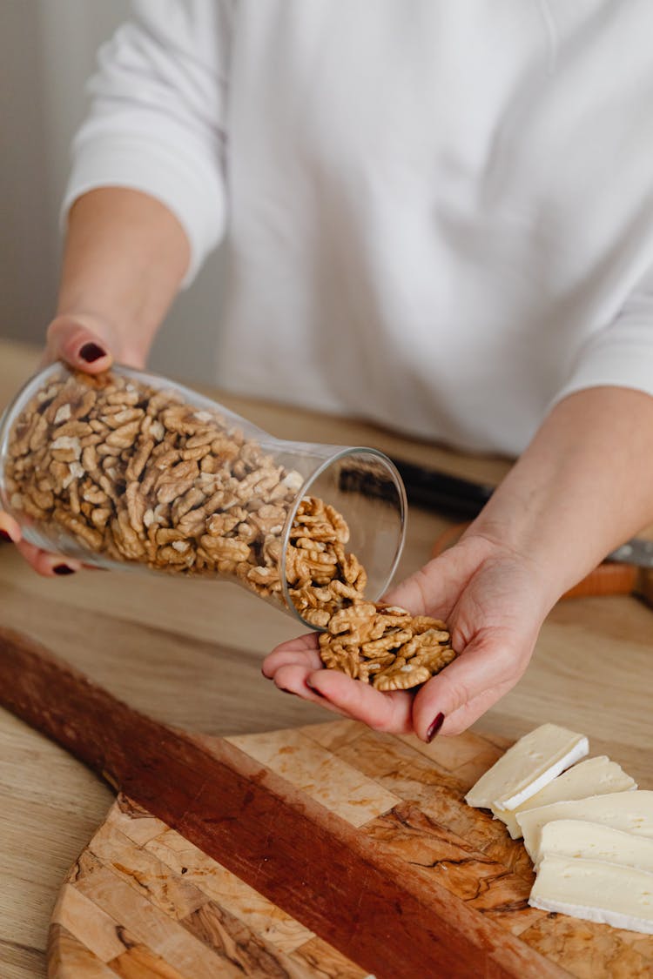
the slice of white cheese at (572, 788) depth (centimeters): 86.2
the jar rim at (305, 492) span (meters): 0.092
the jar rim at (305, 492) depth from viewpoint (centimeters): 79.9
